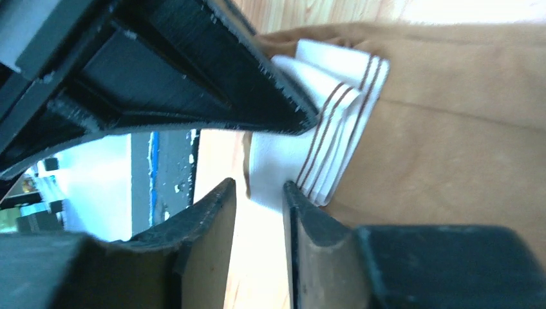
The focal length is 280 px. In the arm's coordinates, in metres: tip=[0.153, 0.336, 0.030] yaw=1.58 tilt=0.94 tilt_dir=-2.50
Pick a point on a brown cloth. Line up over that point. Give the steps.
Brown cloth: pixel (448, 164)
Where the gripper would land: (259, 186)
Gap right in the picture ≈ 0.084 m
Gap up in the picture ≈ 0.019 m
Picture right, in the arm's axes = (cos(yaw), sin(yaw)) = (cos(1.58), sin(1.58)) = (-0.009, 1.000)
Picture up, in the arm's axes = (-sin(yaw), cos(yaw)) = (-1.000, -0.009)
Move = gap right × picture right + gap up × picture up = 0.084 × (-0.009, 1.000) + 0.019 × (-1.000, -0.009) = (-0.020, 0.084) m
New position = tip + move = (0.153, 0.336) + (-0.020, 0.084) = (0.133, 0.420) m
Length of the move = √((-0.020)² + 0.084²) = 0.086 m
Lined up to begin with (within 0.02 m)? 0.086 ≥ 0.02, so no
